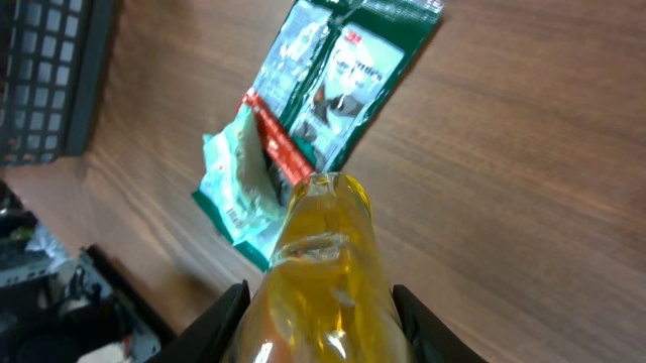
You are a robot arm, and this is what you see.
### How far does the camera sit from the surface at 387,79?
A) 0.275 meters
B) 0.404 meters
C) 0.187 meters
A)

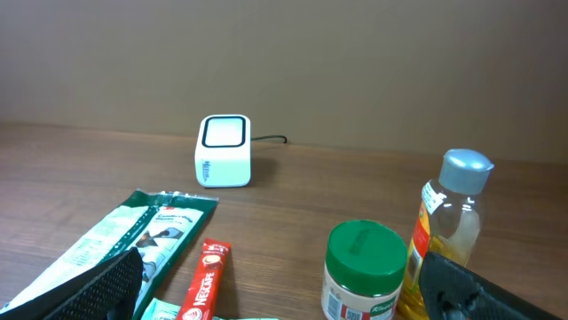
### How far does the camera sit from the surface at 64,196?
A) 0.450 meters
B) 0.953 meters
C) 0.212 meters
A)

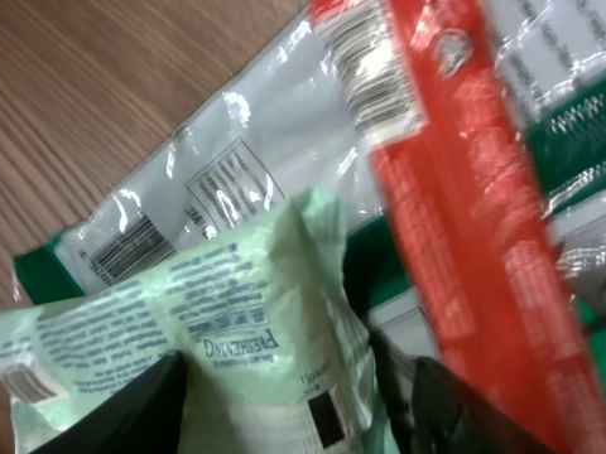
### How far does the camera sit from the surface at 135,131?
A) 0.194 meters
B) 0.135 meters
B)

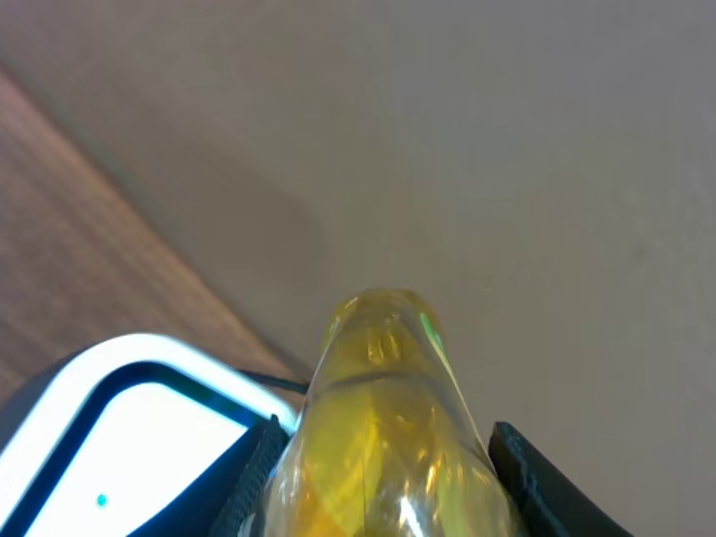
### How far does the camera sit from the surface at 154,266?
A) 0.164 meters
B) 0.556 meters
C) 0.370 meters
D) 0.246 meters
D)

